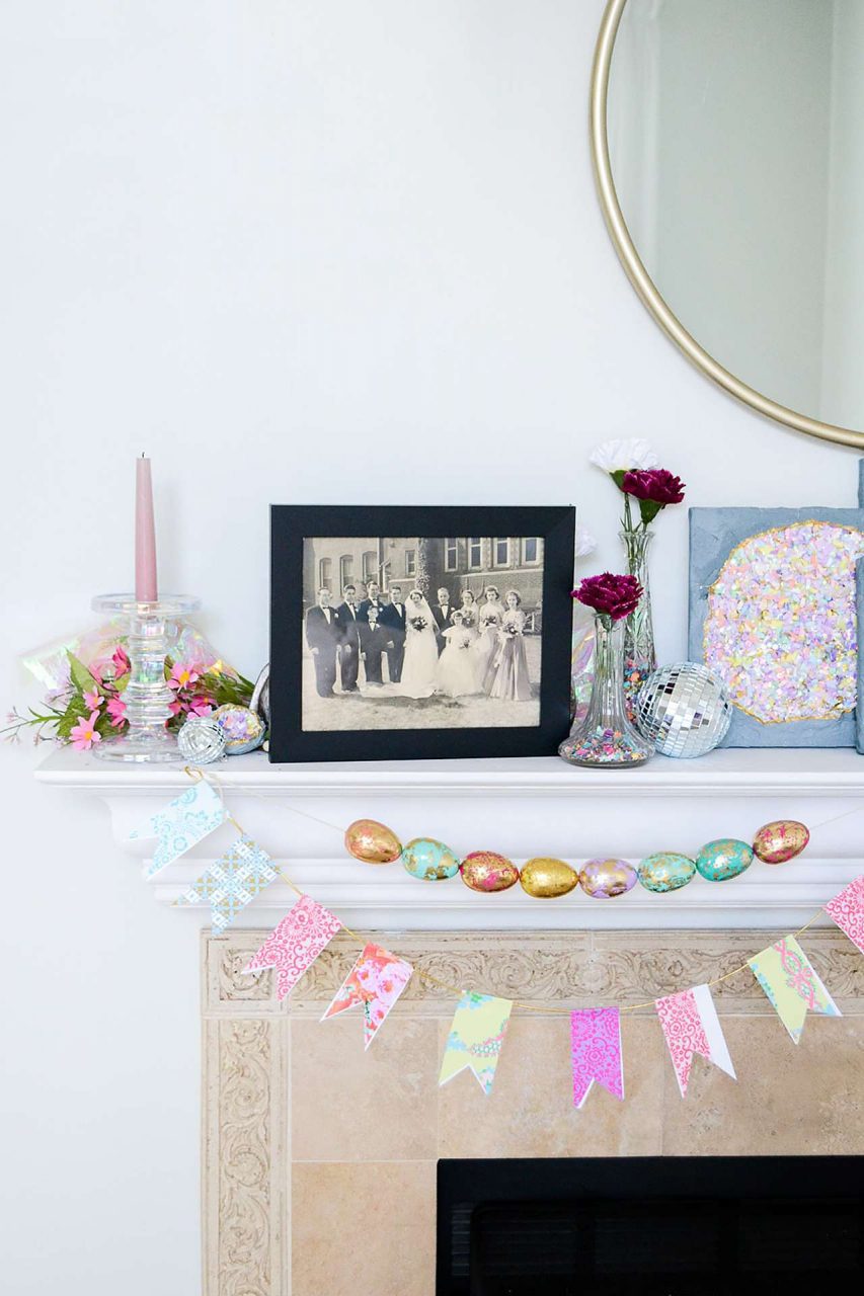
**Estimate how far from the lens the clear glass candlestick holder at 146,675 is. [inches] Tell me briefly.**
The distance between the lens and the clear glass candlestick holder at 146,675 is 67.5 inches.

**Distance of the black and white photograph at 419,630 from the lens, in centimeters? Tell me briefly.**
The range from the camera to the black and white photograph at 419,630 is 173.3 centimeters.

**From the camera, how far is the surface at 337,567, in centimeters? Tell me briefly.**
The surface at 337,567 sits 171.4 centimeters from the camera.

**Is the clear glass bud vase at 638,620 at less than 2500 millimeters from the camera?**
Yes

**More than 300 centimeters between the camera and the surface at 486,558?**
No

